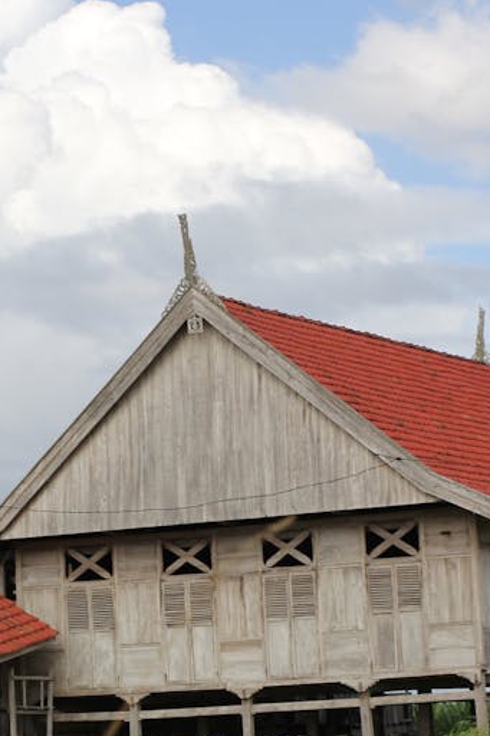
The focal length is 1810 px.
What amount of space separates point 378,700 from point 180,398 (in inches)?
188

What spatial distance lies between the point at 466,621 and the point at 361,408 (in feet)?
10.8

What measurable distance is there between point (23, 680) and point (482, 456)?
278 inches

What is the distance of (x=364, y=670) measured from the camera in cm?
2303

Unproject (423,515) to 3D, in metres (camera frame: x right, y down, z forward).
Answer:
(2.27, 1.88, 22.98)

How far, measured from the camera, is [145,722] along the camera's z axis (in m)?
30.2

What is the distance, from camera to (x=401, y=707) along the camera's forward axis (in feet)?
107

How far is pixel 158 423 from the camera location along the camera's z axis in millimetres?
24251

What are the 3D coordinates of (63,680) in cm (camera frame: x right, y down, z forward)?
(-246, 425, 2435)

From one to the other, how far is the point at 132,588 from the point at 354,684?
3336mm

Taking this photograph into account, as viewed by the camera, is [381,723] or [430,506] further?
[381,723]

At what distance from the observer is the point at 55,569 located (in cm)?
2483

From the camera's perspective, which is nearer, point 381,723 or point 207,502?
point 207,502

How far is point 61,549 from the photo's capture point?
2484 centimetres

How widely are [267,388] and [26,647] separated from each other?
182 inches

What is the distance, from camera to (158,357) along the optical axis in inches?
957

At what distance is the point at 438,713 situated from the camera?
34048 millimetres

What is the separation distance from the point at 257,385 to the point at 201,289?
58.9 inches

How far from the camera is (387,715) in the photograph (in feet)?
103

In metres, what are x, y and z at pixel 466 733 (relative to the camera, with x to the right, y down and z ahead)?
(2.60, 4.29, 21.11)
